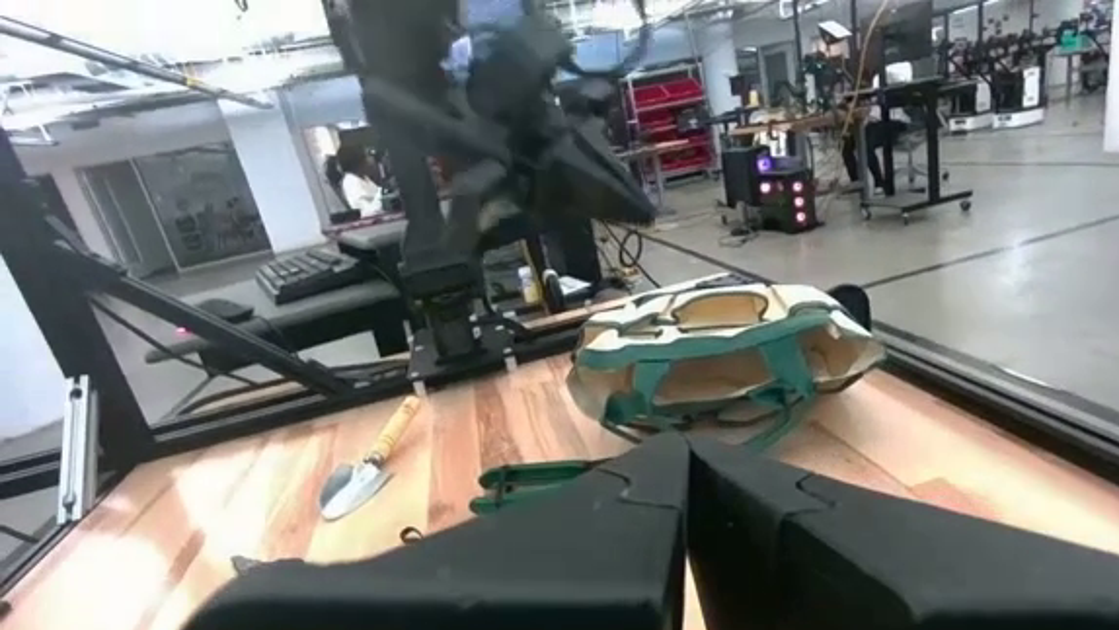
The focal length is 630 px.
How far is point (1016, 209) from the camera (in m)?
4.31
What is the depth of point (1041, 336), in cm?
250.6
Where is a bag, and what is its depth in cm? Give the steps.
Position in the image: (722, 361)
Edge pixels: (572, 358), (884, 358)
Apparent size = 884 - 572 = 312 px
Actual size: about 23.0 cm
Distance = focal length * actual size / apparent size = 630 * 23.0 / 312 = 46.4 cm
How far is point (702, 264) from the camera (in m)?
4.18
